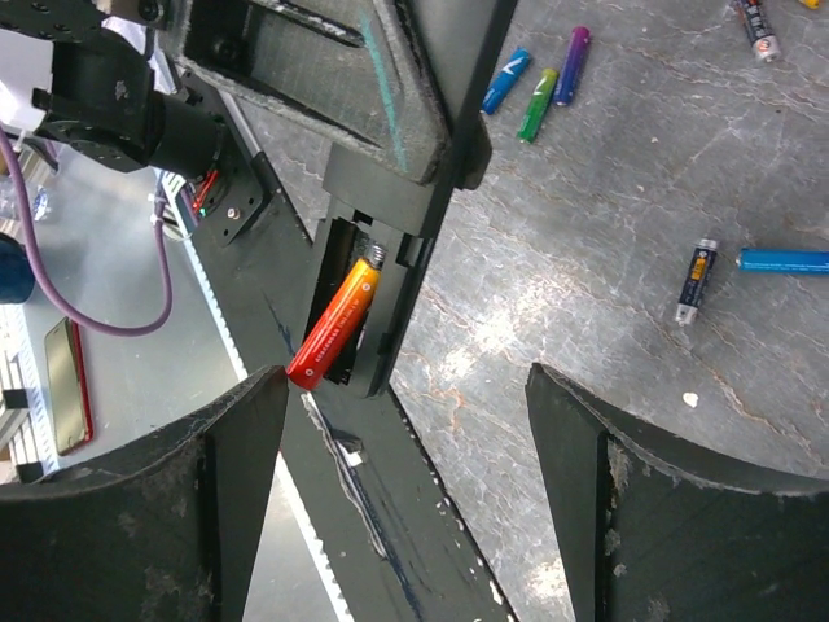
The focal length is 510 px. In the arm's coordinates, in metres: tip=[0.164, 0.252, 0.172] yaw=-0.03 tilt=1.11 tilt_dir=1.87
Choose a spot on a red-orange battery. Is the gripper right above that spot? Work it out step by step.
Red-orange battery: pixel (350, 305)
Where the gripper would land: (565, 373)
Offset right in the picture ≈ -0.011 m
Offset up in the picture ≈ 0.021 m
Picture right, in the arm's axes = (cos(yaw), sin(yaw)) = (cos(-0.03), sin(-0.03)) = (1.000, -0.030)
Picture up, in the arm's axes = (-sin(yaw), cos(yaw)) = (0.030, 1.000)
Move = offset right × picture right + offset up × picture up = -0.011 × (1.000, -0.030) + 0.021 × (0.030, 1.000) = (-0.010, 0.021) m
Target = tip + move = (0.164, 0.252) + (-0.010, 0.021) = (0.154, 0.273) m
Length of the move = √((-0.010)² + 0.021²) = 0.023 m
Lined up (within 0.02 m)? 0.023 ≥ 0.02, so no
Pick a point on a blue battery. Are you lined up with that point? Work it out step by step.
Blue battery: pixel (505, 80)
Where the gripper would land: (565, 373)
Offset right in the picture ≈ -0.024 m
Offset up in the picture ≈ 0.179 m
Picture right, in the arm's axes = (cos(yaw), sin(yaw)) = (cos(-0.03), sin(-0.03)) = (1.000, -0.030)
Picture up, in the arm's axes = (-sin(yaw), cos(yaw)) = (0.030, 1.000)
Move = offset right × picture right + offset up × picture up = -0.024 × (1.000, -0.030) + 0.179 × (0.030, 1.000) = (-0.019, 0.180) m
Target = tip + move = (0.164, 0.252) + (-0.019, 0.180) = (0.145, 0.432) m
Length of the move = √((-0.019)² + 0.180²) = 0.181 m
Lined up (within 0.02 m)? 0.181 ≥ 0.02, so no
